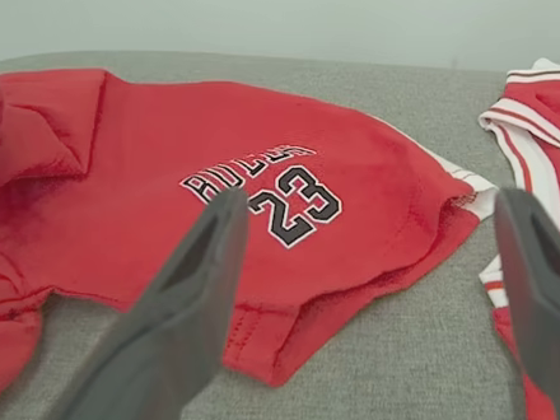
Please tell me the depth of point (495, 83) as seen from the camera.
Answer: Approximately 0.406 meters.
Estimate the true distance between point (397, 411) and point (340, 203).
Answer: Around 0.094 meters.
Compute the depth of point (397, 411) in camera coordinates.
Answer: I'd estimate 0.213 meters.
